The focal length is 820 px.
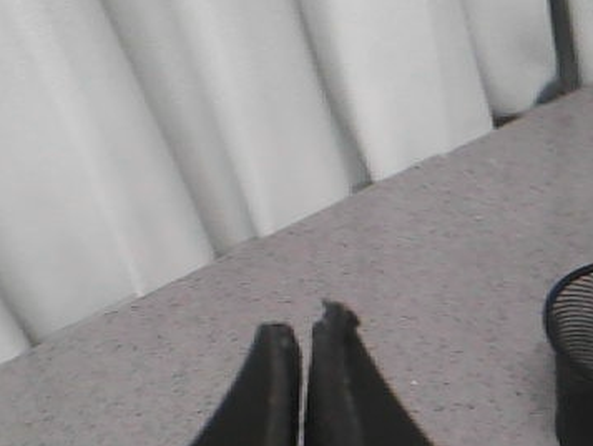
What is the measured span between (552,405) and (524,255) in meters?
0.135

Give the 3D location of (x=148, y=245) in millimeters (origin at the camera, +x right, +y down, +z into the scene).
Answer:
(-114, 17, 638)

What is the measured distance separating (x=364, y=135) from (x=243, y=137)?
0.112m

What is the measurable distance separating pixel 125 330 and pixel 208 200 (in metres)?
0.119

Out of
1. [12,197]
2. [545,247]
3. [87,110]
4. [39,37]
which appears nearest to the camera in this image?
[39,37]

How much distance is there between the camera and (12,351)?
25.38 inches

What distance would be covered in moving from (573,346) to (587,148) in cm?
29.5

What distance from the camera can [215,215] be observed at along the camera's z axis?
676 mm

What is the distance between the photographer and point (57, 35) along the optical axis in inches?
19.98

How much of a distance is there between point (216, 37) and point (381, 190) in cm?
22.2

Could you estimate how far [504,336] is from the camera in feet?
1.872

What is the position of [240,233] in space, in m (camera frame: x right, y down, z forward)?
(-0.048, 0.009, 0.696)

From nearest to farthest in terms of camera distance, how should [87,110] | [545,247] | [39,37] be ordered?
[39,37], [87,110], [545,247]

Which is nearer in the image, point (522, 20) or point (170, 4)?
point (170, 4)

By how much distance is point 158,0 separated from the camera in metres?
0.557

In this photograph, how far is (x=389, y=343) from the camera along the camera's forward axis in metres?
0.585

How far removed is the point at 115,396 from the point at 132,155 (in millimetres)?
171

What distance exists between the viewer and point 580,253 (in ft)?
2.018

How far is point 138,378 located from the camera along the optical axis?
0.606 metres

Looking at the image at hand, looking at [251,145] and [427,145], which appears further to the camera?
[427,145]

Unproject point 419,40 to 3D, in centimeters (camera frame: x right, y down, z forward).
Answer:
(9.7, -14.3, 63.4)

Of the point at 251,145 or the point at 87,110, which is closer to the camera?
the point at 87,110

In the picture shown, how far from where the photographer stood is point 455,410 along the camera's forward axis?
0.533m
